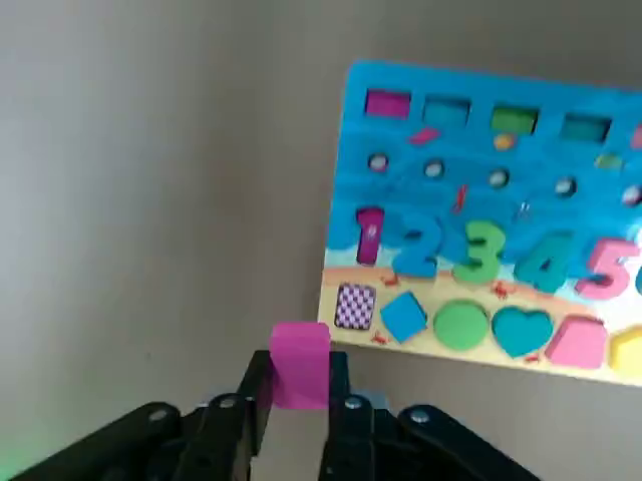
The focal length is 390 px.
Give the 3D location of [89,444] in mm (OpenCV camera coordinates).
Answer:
(-55, 47, 91)

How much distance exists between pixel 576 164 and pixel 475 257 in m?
0.073

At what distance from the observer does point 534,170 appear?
217 mm

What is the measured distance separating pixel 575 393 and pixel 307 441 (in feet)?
0.644

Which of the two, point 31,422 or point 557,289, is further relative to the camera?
point 31,422

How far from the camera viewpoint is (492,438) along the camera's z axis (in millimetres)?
285

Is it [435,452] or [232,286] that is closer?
[435,452]

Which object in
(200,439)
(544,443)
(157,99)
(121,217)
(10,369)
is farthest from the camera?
(10,369)

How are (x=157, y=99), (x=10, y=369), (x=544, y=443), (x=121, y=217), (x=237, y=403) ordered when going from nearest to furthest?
(x=237, y=403) → (x=157, y=99) → (x=121, y=217) → (x=544, y=443) → (x=10, y=369)

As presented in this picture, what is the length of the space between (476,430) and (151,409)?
0.258 m

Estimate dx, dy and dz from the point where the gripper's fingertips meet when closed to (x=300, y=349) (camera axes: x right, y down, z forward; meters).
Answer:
(0.000, -0.012, -0.011)

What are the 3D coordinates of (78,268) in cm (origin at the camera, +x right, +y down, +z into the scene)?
(-17.1, 1.5, 27.1)

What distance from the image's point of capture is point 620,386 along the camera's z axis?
0.261 meters

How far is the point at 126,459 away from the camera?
0.092m

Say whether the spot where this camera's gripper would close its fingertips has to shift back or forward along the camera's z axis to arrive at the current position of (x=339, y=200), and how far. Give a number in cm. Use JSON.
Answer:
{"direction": "forward", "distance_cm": 7.6}

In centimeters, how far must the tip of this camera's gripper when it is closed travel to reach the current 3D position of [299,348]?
1.6

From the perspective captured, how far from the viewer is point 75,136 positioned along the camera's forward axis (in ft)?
0.789

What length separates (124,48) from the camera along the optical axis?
22.1cm

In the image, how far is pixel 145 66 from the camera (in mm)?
223

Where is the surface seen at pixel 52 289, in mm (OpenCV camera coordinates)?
(-195, 31, 279)

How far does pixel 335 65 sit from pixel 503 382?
0.234m

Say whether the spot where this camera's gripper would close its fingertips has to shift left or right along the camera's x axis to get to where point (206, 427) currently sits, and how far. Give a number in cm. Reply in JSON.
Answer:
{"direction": "left", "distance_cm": 2.1}

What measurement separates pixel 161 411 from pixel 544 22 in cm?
24.1

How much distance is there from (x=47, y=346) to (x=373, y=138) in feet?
0.944

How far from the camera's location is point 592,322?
0.790 ft

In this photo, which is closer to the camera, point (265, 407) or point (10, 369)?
point (265, 407)

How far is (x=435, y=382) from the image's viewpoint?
0.896 feet
